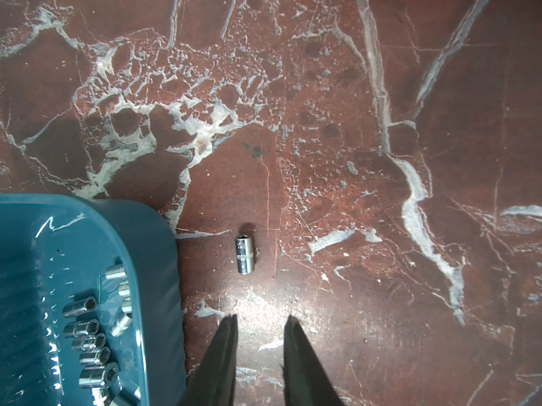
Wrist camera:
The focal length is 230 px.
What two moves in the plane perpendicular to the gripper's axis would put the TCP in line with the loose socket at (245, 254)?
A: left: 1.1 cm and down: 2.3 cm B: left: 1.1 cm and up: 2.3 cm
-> A
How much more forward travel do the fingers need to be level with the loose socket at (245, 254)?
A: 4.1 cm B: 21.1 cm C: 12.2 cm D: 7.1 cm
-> D
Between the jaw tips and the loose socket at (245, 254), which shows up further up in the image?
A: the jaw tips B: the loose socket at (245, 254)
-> B
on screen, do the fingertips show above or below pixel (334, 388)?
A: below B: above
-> B
